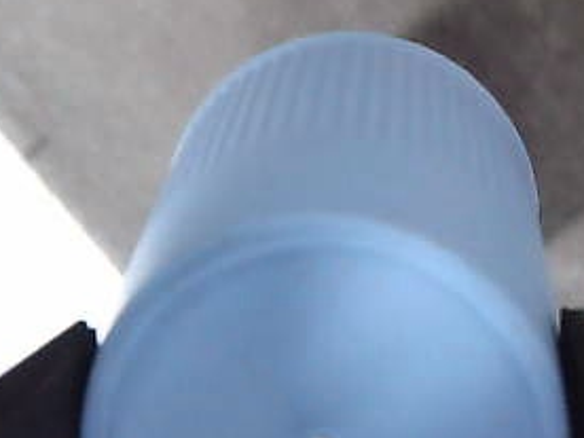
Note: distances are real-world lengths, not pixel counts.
<question>distance from the point at (350, 231) to the point at (233, 155)?</question>
<answer>1.1 inches</answer>
<question>is the point at (233, 155) more distant from the lens than the point at (561, 170)</question>
<answer>no</answer>
<question>Estimate the camera's range to the point at (163, 58).</question>
<answer>12.0 inches</answer>
<question>depth from camera for the point at (233, 341)</question>
<answer>4.3 inches</answer>
<question>Need depth of the point at (362, 312) from the camera.</question>
<answer>4.2 inches</answer>
<question>The point at (111, 34) or the point at (350, 231), farther from camera?</question>
<answer>the point at (111, 34)</answer>
<question>What is the true 3D distance from the point at (111, 34) to the point at (362, 312)?</question>
<answer>8.7 inches</answer>
